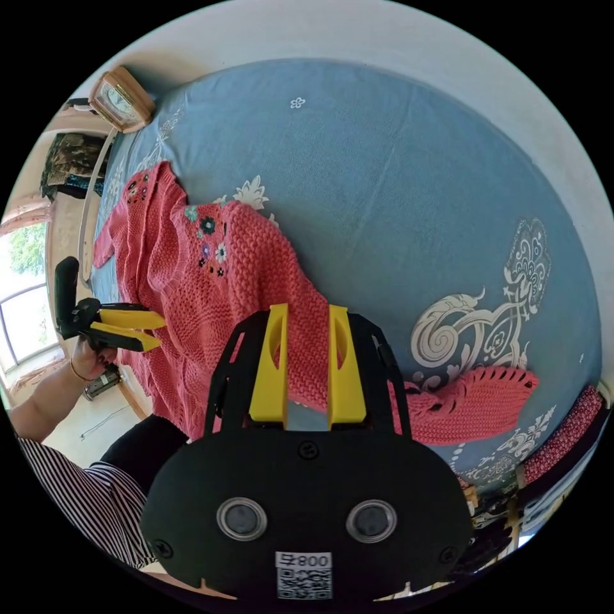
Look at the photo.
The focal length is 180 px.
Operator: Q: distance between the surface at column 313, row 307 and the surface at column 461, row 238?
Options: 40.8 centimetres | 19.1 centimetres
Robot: 19.1 centimetres
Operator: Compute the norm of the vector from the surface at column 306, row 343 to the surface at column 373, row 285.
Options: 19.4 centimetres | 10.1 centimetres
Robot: 10.1 centimetres
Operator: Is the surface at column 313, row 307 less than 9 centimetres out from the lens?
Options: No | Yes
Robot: No
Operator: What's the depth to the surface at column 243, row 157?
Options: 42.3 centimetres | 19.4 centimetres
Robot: 19.4 centimetres
